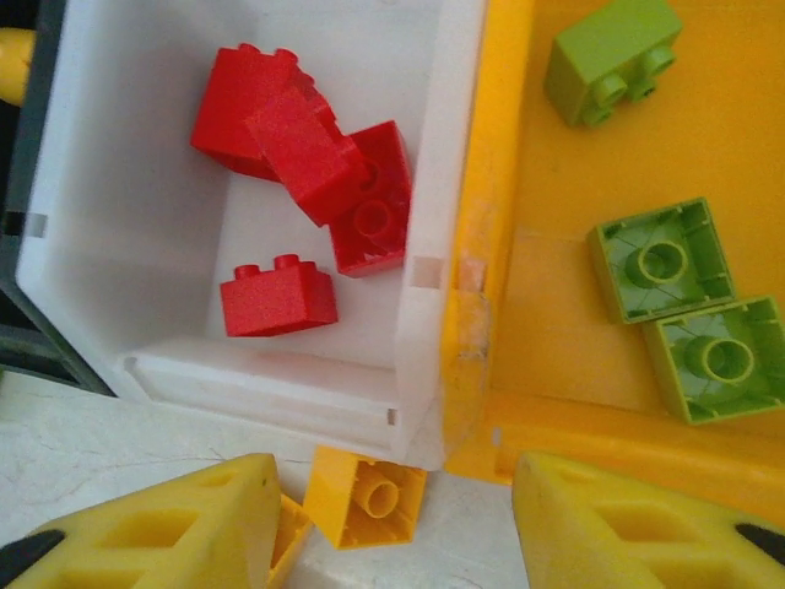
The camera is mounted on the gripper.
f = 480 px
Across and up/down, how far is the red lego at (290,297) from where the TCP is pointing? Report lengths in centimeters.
left by 3.4, up by 0.0
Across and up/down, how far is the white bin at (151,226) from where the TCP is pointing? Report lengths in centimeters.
left by 8.4, up by 2.0
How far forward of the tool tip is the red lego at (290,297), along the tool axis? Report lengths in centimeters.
7.7
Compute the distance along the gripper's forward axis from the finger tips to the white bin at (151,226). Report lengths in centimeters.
9.3
